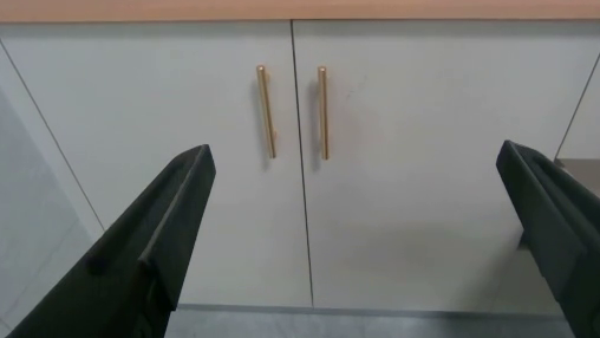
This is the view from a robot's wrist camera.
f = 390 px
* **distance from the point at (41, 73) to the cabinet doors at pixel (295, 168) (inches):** 14.5
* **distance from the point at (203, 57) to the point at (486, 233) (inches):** 21.4
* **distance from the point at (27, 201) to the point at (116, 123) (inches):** 7.6
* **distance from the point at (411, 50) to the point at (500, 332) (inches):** 28.9
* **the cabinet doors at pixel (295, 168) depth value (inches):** 23.5
